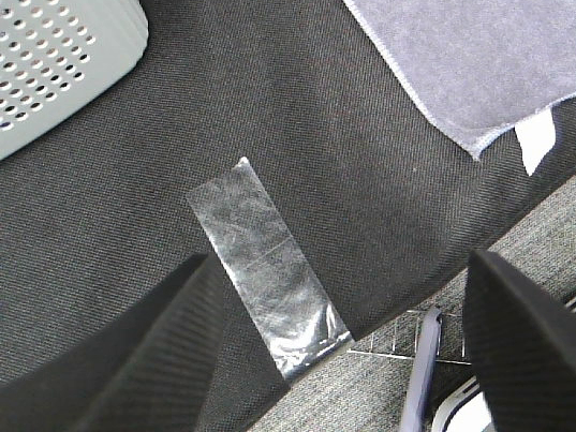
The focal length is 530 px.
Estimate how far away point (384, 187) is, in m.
0.337
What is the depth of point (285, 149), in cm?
34.9
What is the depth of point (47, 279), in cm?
32.9
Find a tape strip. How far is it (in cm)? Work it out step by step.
Location: (301, 327)
Endpoints: (213, 179), (320, 361)
Size in the image = √((320 - 213)² + (361 - 179)²) = 211 px
Real size ≈ 13.0 cm
Distance = focal length × real size / size in the image = 530 × 13.0 / 211 = 32.7 cm
